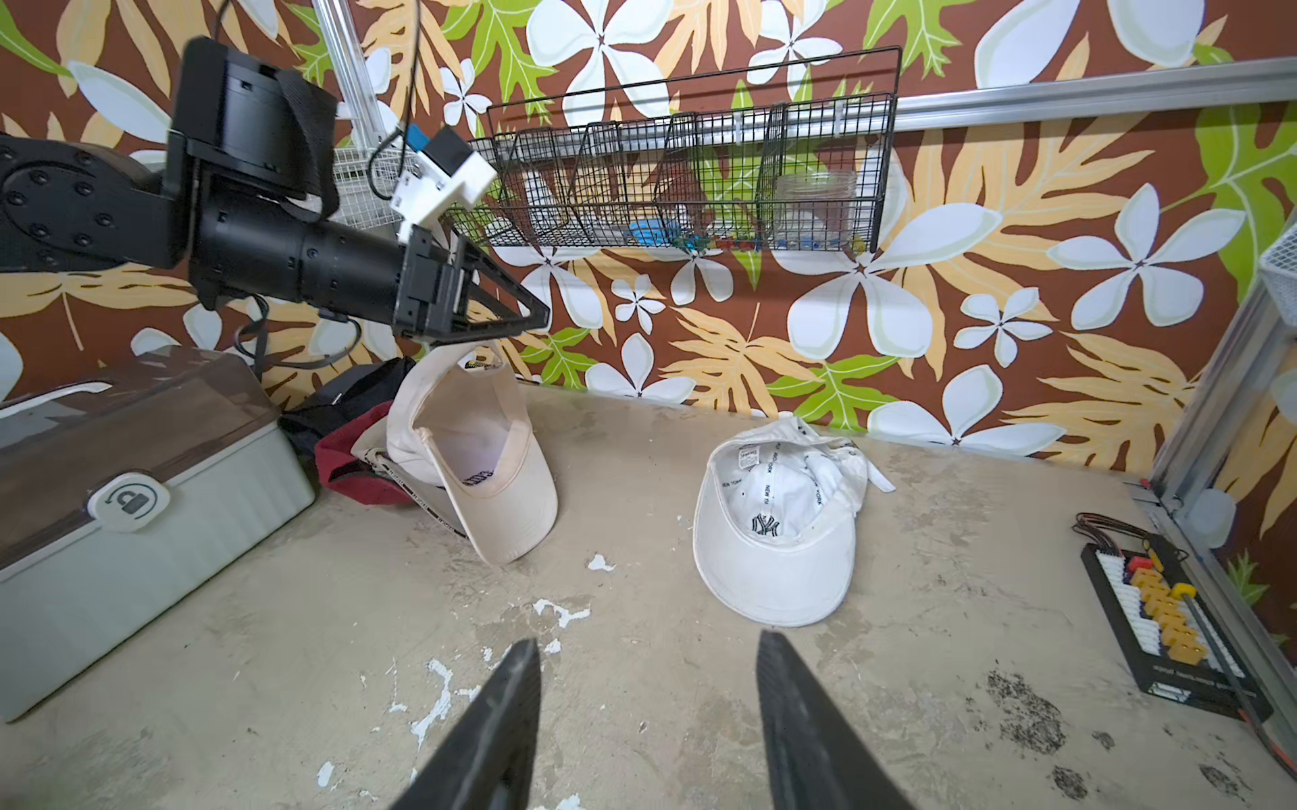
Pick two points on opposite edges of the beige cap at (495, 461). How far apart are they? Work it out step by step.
True size ≈ 23.6 cm
Opposite edges: (411, 370), (552, 524)
Size in pixels = √((552 − 411)² + (524 − 370)²) = 209 px
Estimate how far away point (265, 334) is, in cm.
72.0
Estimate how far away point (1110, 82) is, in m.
0.421
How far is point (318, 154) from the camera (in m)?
0.275
